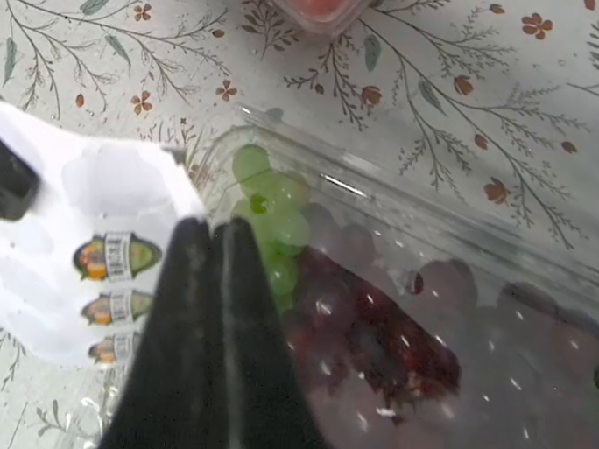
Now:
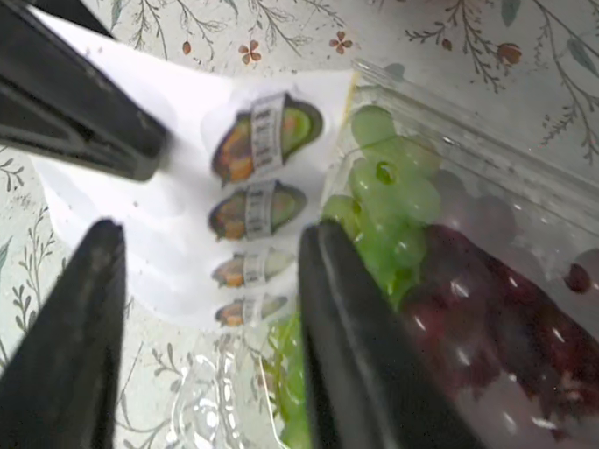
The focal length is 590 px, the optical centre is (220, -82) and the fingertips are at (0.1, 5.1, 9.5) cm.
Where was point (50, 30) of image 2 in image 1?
out of view
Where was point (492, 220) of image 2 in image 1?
[355, 246]
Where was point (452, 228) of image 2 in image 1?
[319, 253]
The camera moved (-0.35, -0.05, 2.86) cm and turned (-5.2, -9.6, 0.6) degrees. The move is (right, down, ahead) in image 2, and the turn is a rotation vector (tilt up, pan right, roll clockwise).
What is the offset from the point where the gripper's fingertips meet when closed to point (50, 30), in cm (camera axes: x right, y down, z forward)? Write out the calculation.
Same point in image 1: out of view, so can't triangulate
Depth ≈ 9.4 cm
Right of the camera = (x − centre x) × depth / focal length = (50 − 220) × 9.4 / 590 = -2.7 cm
Down from the camera = (y − centre y) × depth / focal length = (30 − (-82)) × 9.4 / 590 = 1.8 cm
From the fingertips = (right, down, depth) − fingertips = (-2.7, 1.8, 9.4) − (0.1, 5.1, 9.5) = (-2.8, -3.3, -0.1) cm
Between the fingers? no
